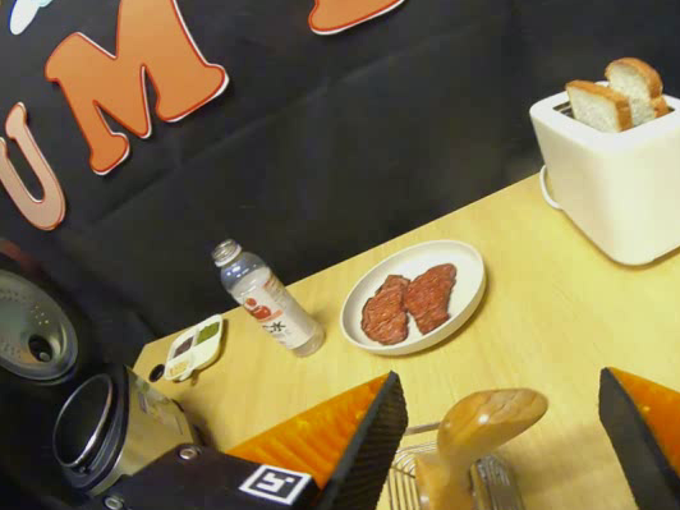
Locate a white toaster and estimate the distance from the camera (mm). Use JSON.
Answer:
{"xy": [625, 170], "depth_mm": 273}

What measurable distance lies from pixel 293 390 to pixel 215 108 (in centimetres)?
47.7

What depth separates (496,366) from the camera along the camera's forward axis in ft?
1.15

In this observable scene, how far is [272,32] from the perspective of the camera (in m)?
0.54

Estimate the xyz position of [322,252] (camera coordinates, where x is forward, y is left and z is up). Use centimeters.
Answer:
(75.7, 3.2, 0.4)

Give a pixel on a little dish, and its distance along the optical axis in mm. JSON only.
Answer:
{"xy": [194, 347], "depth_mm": 750}

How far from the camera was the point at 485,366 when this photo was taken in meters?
0.36

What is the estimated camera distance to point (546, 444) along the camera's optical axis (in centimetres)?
25.5

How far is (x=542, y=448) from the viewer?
0.834 ft

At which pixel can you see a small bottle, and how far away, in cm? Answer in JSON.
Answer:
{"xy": [267, 298], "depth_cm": 51.2}

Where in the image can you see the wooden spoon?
(476, 445)

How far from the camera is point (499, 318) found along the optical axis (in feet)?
1.31

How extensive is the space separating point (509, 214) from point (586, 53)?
1.095ft

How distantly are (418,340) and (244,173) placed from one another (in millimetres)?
432

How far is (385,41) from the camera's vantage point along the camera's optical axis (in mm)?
531

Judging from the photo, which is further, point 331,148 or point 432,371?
point 331,148

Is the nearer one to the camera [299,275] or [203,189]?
[203,189]

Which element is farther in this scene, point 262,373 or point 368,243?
point 368,243

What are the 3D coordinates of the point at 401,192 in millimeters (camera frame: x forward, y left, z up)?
(673, -102, 118)

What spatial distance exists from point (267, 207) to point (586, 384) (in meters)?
0.58

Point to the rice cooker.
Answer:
[108, 426]

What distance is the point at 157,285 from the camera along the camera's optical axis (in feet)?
2.79
